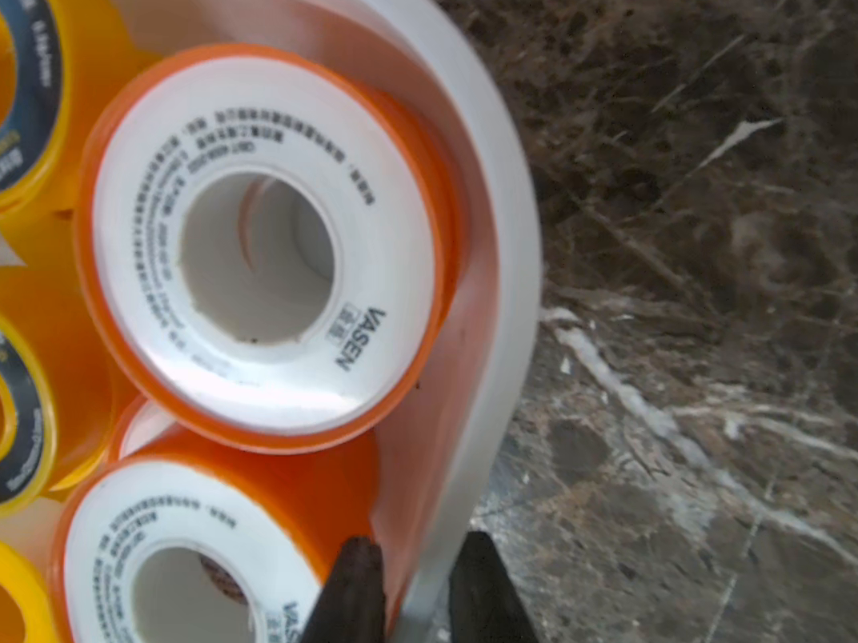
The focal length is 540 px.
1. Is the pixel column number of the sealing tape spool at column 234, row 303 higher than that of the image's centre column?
no
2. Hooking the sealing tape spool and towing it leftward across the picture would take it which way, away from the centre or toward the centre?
away from the centre
